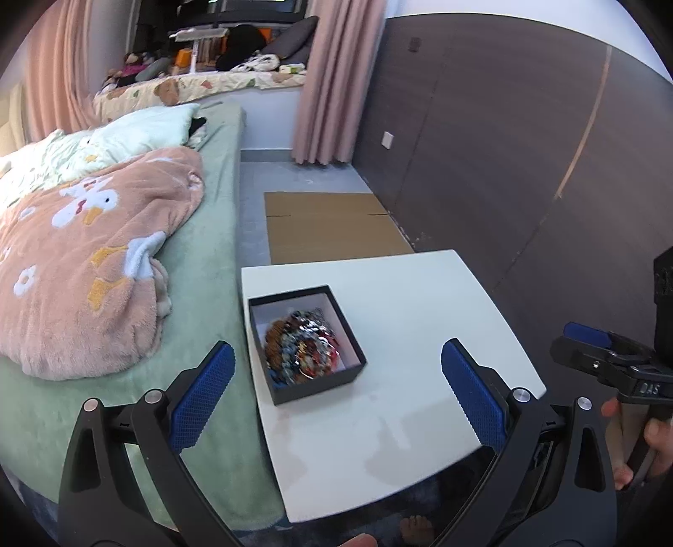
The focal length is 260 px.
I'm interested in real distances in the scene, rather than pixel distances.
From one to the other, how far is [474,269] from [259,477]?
3.132 ft

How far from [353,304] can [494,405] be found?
0.334 m

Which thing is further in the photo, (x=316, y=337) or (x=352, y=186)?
(x=352, y=186)

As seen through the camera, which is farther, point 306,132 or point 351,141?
point 351,141

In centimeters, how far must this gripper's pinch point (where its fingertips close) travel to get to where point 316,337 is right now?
17.9

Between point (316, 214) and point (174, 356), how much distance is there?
1.139 m

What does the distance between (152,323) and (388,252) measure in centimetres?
108.2

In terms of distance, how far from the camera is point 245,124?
146.2 centimetres

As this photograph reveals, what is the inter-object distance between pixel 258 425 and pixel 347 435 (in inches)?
4.03

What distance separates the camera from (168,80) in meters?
1.031

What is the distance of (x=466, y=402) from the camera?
0.080m

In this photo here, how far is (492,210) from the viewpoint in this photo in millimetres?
789

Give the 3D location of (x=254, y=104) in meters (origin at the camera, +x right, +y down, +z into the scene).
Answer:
(-0.537, -1.081, 1.376)

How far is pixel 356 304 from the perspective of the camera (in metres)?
0.397

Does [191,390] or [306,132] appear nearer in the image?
[191,390]

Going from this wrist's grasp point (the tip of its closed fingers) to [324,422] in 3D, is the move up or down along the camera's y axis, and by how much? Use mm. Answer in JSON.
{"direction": "down", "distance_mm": 141}

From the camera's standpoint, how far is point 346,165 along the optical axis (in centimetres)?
188.7

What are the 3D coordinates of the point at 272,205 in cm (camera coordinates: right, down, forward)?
(-34.6, -34.9, 133.7)

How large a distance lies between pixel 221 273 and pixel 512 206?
2.830 ft

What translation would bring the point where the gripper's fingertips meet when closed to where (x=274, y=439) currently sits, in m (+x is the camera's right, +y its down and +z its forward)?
(-0.068, 0.151, 0.104)

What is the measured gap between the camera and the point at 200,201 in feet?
1.657

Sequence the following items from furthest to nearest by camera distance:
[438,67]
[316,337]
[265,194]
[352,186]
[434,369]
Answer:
1. [352,186]
2. [265,194]
3. [438,67]
4. [434,369]
5. [316,337]

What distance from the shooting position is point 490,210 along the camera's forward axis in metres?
0.796

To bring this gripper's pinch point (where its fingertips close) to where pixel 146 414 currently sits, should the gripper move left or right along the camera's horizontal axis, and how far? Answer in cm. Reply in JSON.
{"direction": "left", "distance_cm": 5.6}

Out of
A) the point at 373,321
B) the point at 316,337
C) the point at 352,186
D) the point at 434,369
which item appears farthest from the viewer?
the point at 352,186

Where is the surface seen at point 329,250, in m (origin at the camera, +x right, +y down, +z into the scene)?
(-0.031, -0.085, 1.158)

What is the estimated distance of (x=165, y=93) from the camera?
1.078m
